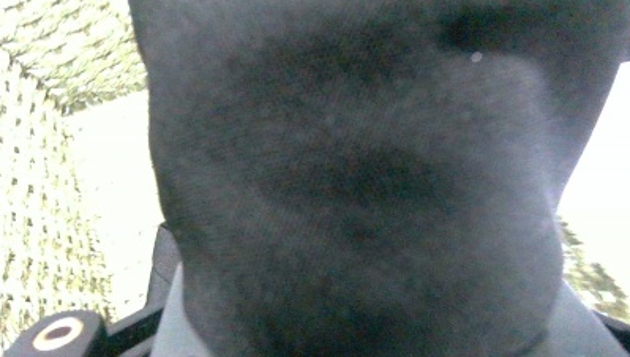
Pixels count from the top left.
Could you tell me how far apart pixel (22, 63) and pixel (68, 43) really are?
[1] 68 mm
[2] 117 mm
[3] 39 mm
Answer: 3
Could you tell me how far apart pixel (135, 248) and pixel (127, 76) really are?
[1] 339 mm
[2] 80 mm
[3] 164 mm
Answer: 3
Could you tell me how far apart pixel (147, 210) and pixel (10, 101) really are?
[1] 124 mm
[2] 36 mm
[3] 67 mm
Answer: 1
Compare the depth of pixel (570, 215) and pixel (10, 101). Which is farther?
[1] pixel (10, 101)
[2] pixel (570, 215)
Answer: 2
